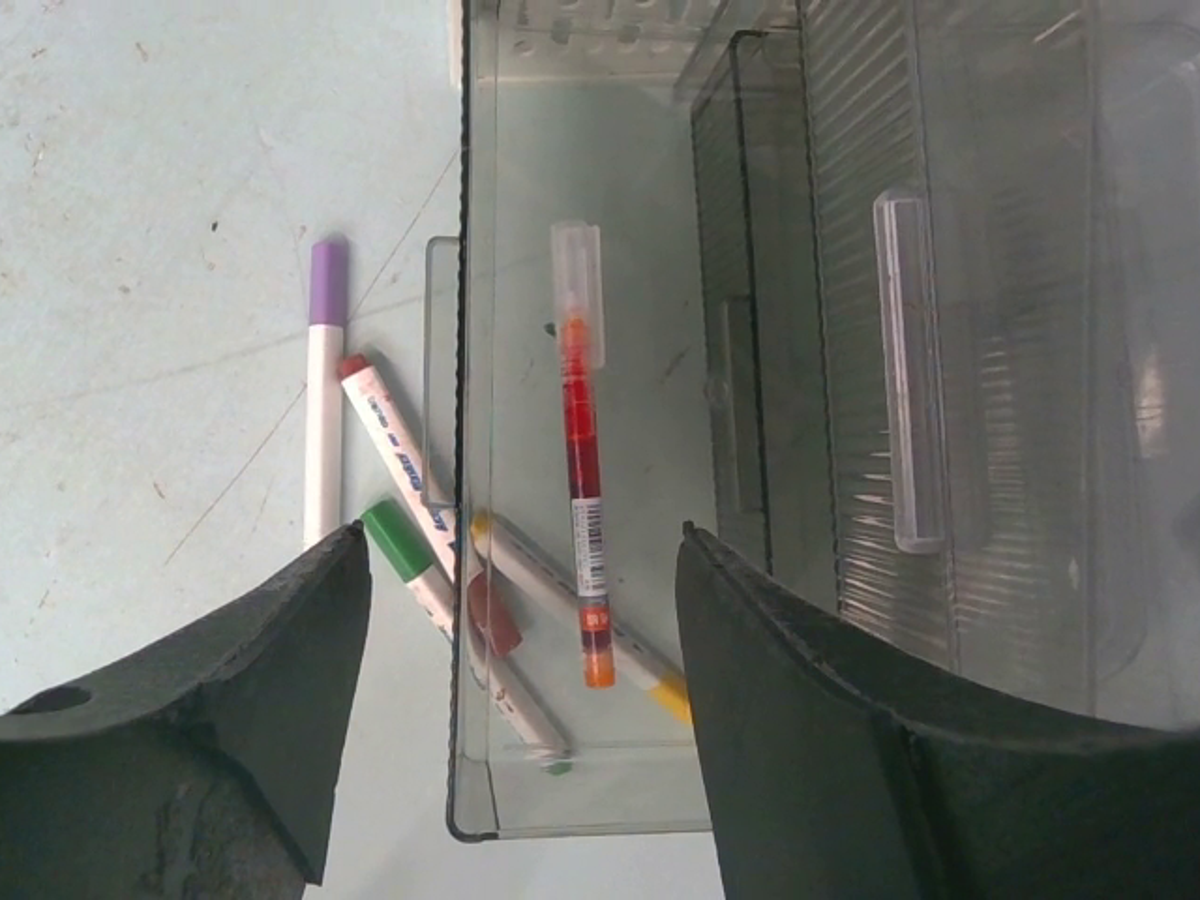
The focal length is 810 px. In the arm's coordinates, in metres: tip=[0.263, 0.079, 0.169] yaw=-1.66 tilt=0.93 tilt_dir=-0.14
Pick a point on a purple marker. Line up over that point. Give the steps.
Purple marker: at (327, 300)
Spot straight below the gripper: (497, 508)
Error right in the picture ≈ -0.063 m
Error up in the picture ≈ 0.077 m
Picture right, in the arm's axes = (cos(yaw), sin(yaw)) = (cos(-1.66), sin(-1.66)) = (-0.089, -0.996)
Picture up, in the arm's axes = (-sin(yaw), cos(yaw)) = (0.996, -0.089)
Move = error right * picture right + error up * picture up = -0.063 * (-0.089, -0.996) + 0.077 * (0.996, -0.089) = (0.082, 0.056) m
Goal = tip + move = (0.263, 0.079) + (0.082, 0.056) = (0.345, 0.135) m
Distance to move = sqrt(0.082^2 + 0.056^2) = 0.099 m
Lined up before the move (within 0.02 m)? 0.099 >= 0.02, so no
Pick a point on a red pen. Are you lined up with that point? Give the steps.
Red pen: at (574, 239)
Spot straight below the gripper: (497, 508)
Error right in the picture ≈ 0.021 m
Error up in the picture ≈ 0.083 m
Picture right, in the arm's axes = (cos(yaw), sin(yaw)) = (cos(-1.66), sin(-1.66)) = (-0.089, -0.996)
Picture up, in the arm's axes = (-sin(yaw), cos(yaw)) = (0.996, -0.089)
Move = error right * picture right + error up * picture up = 0.021 * (-0.089, -0.996) + 0.083 * (0.996, -0.089) = (0.081, -0.028) m
Goal = tip + move = (0.263, 0.079) + (0.081, -0.028) = (0.344, 0.051) m
Distance to move = sqrt(0.081^2 + (-0.028)^2) = 0.086 m
Lined up (within 0.02 m)? 0.086 >= 0.02, so no
